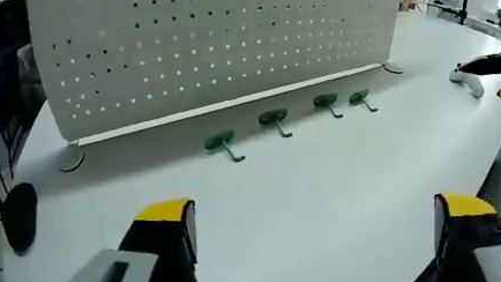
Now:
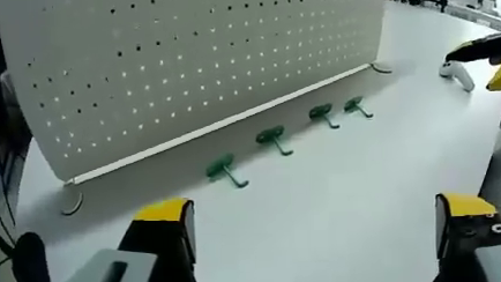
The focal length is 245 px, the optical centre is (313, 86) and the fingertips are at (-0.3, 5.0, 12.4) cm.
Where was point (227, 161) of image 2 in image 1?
[227, 136]
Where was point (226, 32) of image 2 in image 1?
[239, 16]
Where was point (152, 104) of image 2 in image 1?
[163, 76]
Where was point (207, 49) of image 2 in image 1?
[219, 30]
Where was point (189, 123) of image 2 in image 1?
[196, 99]
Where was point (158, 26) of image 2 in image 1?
[174, 4]
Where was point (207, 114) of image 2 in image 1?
[214, 93]
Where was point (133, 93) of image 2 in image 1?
[145, 63]
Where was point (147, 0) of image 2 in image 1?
out of view
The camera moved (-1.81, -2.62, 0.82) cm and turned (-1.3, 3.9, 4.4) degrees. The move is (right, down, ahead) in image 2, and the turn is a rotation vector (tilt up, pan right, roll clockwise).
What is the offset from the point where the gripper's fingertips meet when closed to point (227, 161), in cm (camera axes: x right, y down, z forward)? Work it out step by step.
Same point in image 1: (227, 136)
Lens distortion: too large to triangulate
Depth ≈ 28.6 cm
Right of the camera ≈ -10.9 cm
Down from the camera ≈ 9.4 cm
From the fingertips = (right, down, depth) − fingertips = (-10.9, 9.4, 28.6) − (-0.3, 5.0, 12.4) = (-10.6, 4.4, 16.2) cm
Between the fingers? no
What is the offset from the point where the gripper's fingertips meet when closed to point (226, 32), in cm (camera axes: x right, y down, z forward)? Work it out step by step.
Same point in image 1: (239, 16)
Lens distortion: too large to triangulate
Depth ≈ 31.6 cm
Right of the camera ≈ -11.9 cm
Down from the camera ≈ -7.4 cm
From the fingertips = (right, down, depth) − fingertips = (-11.9, -7.4, 31.6) − (-0.3, 5.0, 12.4) = (-11.6, -12.4, 19.2) cm
Between the fingers? no
